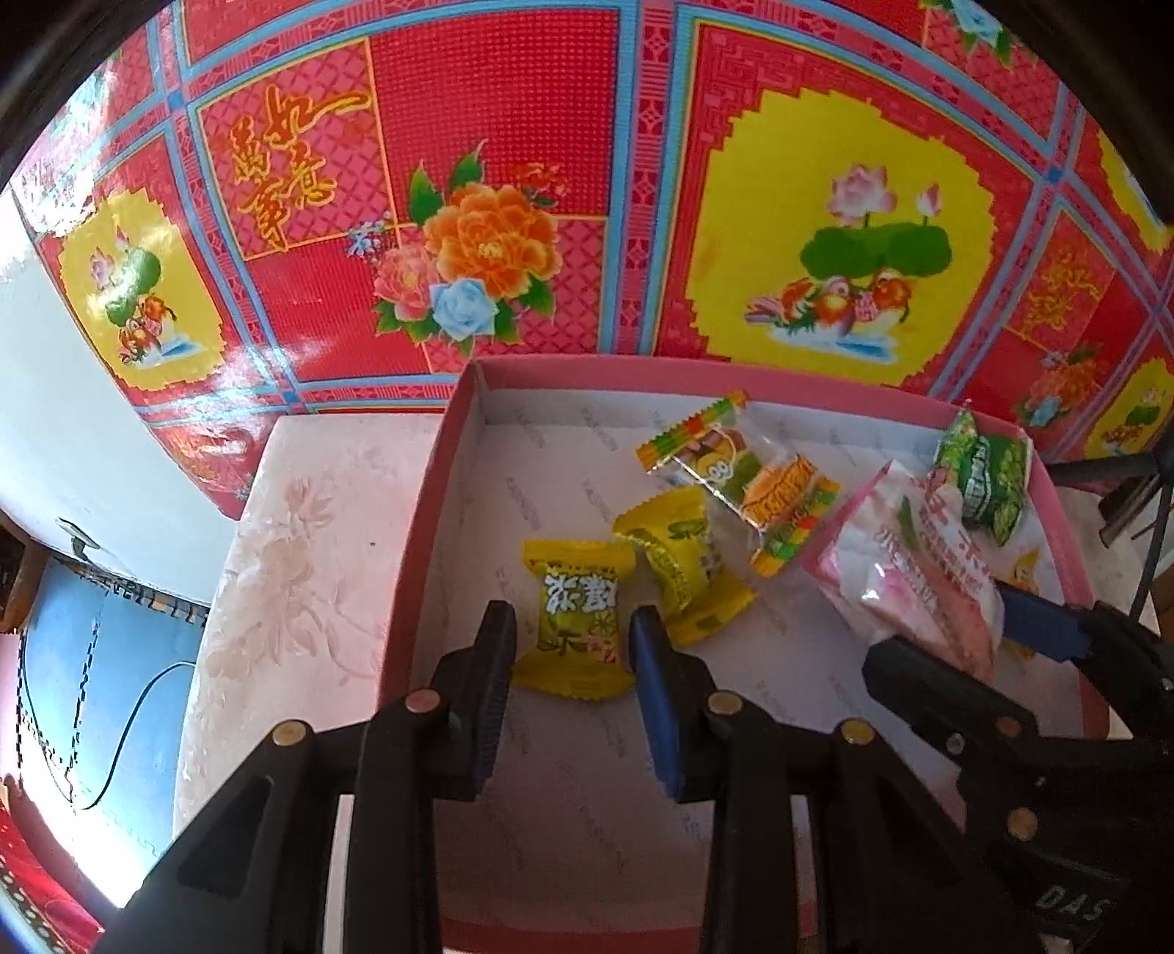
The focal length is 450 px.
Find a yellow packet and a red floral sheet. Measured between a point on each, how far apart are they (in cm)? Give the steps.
Yellow packet: pixel (572, 660), depth ≈ 11.0 cm
Red floral sheet: pixel (283, 207), depth ≈ 10.0 cm
Difference in the image plane ≈ 16.4 cm
Depth difference = 11.0 - 10.0 = 1.0 cm
Total distance = sqrt(difference in the image plane^2 + depth difference^2) = sqrt(16.4^2 + 1.0^2) = 16.4 cm
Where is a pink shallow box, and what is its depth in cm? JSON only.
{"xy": [572, 853], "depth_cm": 9.3}
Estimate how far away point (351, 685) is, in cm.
11.7
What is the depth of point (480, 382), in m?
0.152
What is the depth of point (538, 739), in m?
0.110
